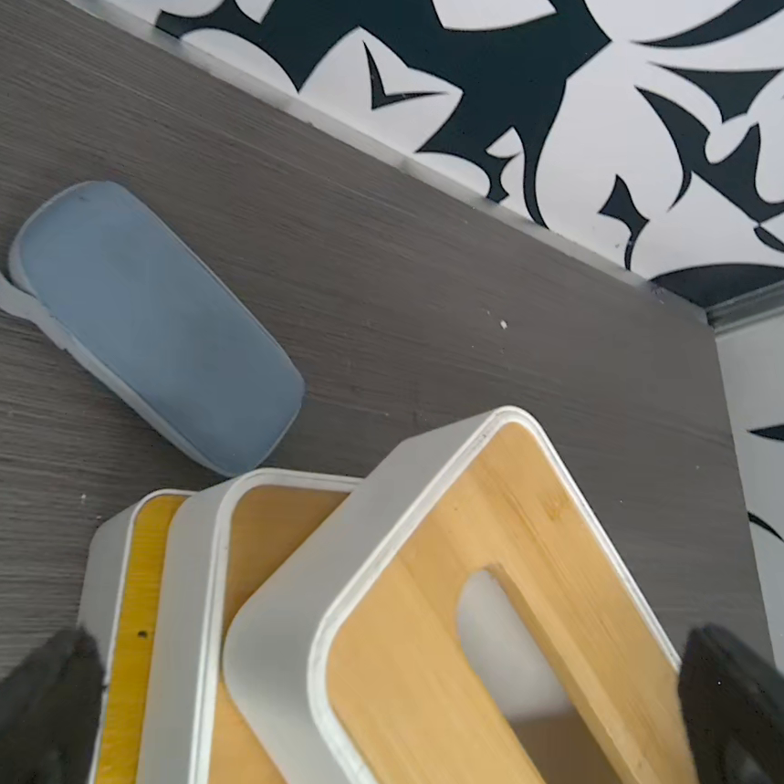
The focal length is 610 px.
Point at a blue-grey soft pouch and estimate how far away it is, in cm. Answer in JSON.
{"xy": [111, 282], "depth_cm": 32.7}
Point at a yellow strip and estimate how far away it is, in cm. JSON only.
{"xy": [118, 746], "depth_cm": 22.4}
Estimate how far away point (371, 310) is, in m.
0.48
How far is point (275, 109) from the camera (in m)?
0.48
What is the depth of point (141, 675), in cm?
23.5
